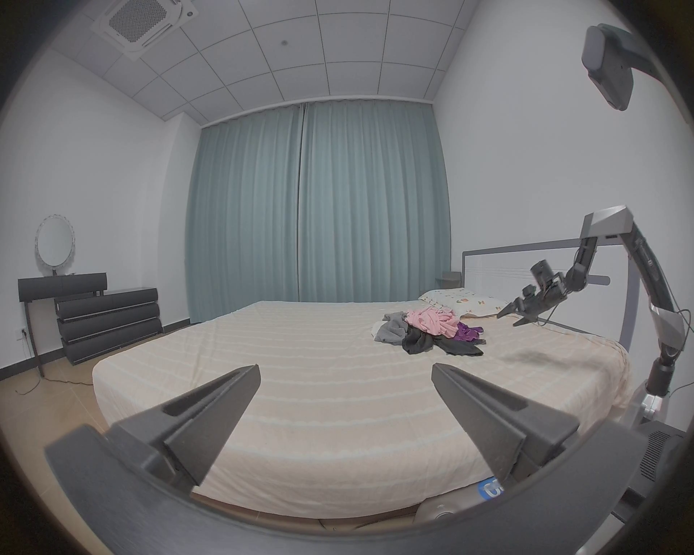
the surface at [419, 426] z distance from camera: 0.31 m
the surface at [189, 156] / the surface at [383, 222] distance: 2.81 m
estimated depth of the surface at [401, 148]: 1.87 m
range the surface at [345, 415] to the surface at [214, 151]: 3.14 m
